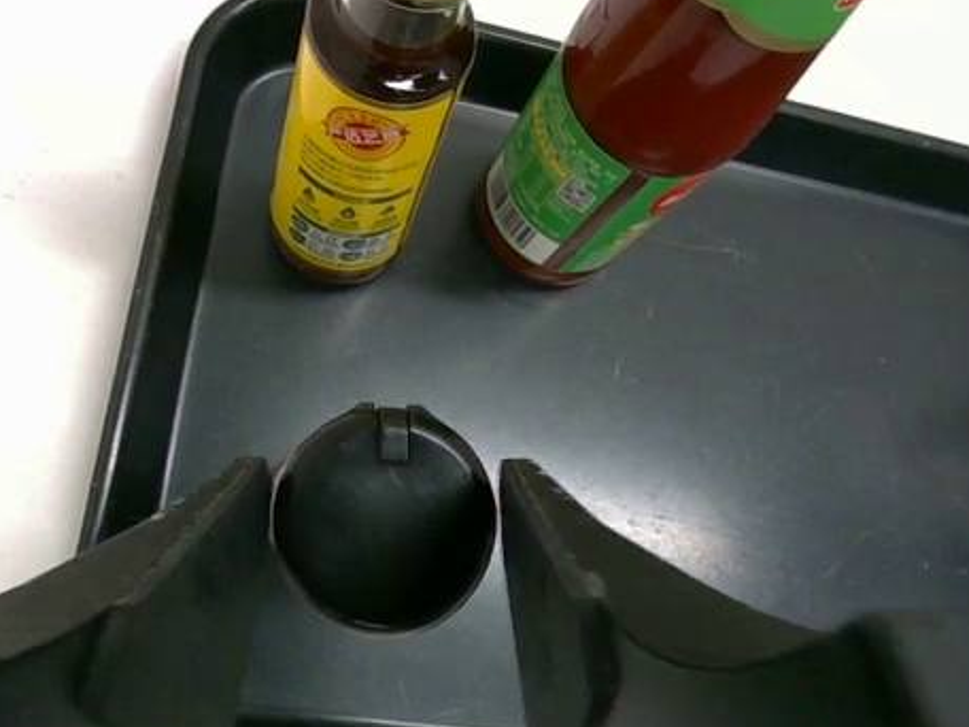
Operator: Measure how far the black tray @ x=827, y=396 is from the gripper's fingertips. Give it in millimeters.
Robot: Approx. 216 mm.
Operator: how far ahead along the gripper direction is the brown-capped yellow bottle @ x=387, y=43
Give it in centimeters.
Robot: Approx. 7.6 cm.
